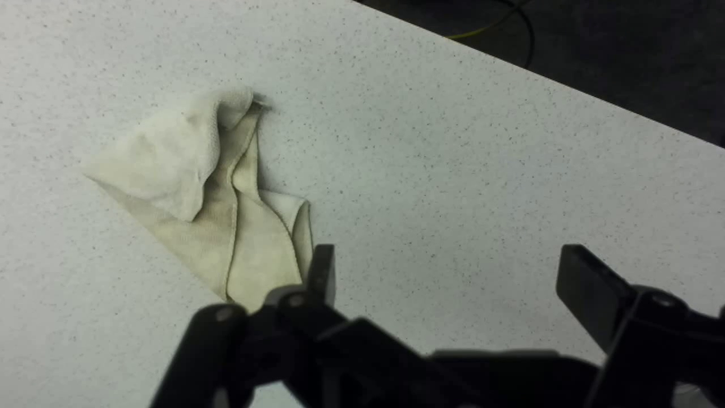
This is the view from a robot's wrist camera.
How far are the spot at 457,143 and the speckled countertop at 424,142 from each other? Answer: 2.8 cm
Between the cream cloth at 216,204 and the spot at 379,309, how far is it? Answer: 17.5 cm
Find the distance between the cream cloth at 216,204 and the camera. Answer: 34.5 cm
